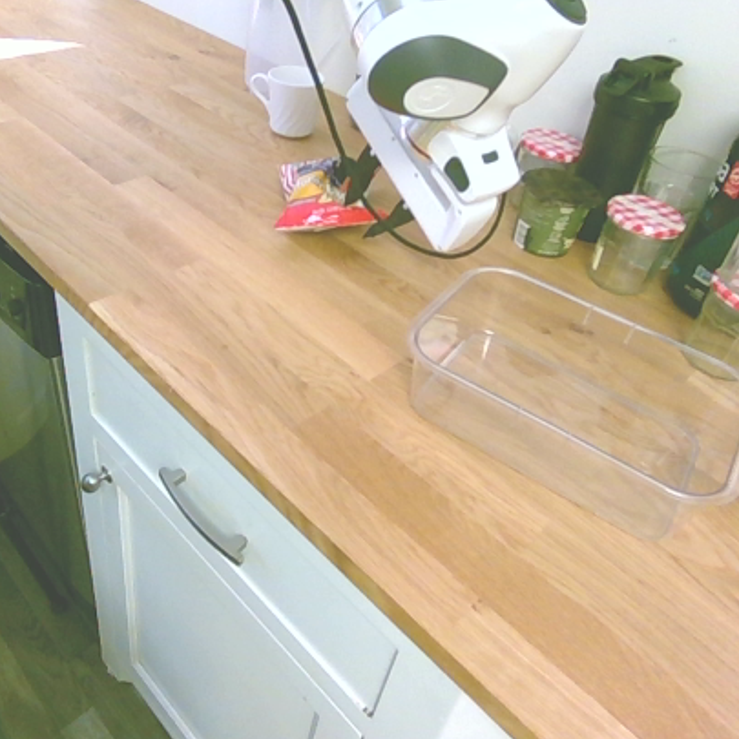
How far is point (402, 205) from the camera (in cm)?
73.7
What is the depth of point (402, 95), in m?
0.536
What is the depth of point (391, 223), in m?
0.760
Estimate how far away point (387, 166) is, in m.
0.727
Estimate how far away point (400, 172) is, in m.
0.714
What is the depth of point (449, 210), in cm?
67.3
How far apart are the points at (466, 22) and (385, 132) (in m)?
0.206
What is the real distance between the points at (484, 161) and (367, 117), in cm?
14.8
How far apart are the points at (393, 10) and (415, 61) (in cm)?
4.3
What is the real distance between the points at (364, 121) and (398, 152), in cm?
5.8
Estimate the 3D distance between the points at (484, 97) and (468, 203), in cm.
10.9
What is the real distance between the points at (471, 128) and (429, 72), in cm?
11.6
